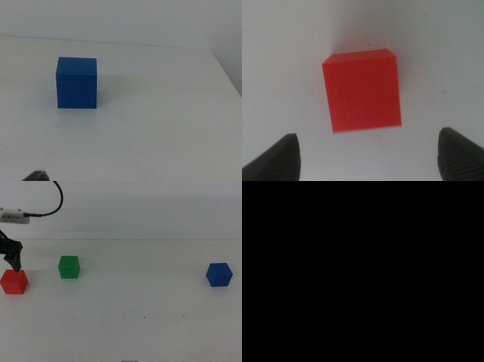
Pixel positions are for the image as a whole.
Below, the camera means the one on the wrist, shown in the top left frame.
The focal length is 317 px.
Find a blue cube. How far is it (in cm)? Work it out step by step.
Pixel: (78, 82)
Edge pixels: (56, 82), (96, 82)
Apparent size = 96 - 56 = 40 px
True size ≈ 5.1 cm
Depth = focal length × true size / apparent size = 317 × 5.1 / 40 = 40.4 cm
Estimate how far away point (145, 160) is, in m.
0.349
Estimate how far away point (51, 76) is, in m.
0.506
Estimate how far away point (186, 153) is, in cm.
36.6
